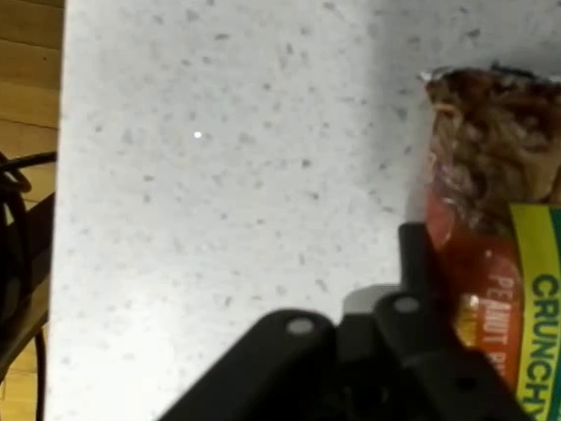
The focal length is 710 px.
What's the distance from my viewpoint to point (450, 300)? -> approximately 0.148 metres
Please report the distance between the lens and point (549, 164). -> approximately 0.137 metres
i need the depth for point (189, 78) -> approximately 0.164 metres
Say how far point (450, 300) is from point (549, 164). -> approximately 0.035 metres
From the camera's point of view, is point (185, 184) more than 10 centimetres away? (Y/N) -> Y
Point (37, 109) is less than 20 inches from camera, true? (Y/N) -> N
